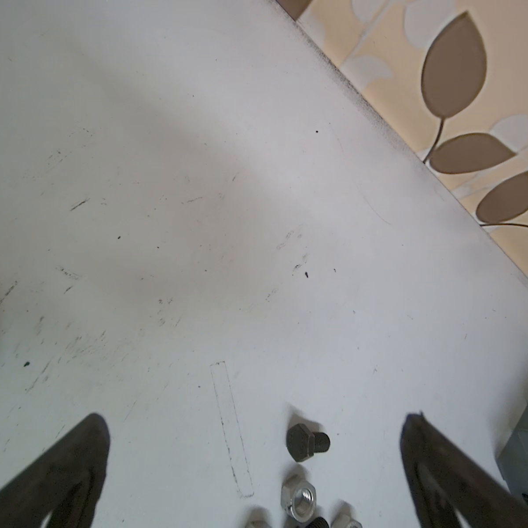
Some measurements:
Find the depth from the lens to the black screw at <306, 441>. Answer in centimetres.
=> About 22.2 centimetres from the camera.
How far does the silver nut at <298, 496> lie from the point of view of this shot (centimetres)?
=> About 21.8 centimetres.
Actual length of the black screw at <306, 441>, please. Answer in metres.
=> Estimated 0.032 metres.
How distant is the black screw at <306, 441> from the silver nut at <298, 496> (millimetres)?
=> Around 37 millimetres, point to point.
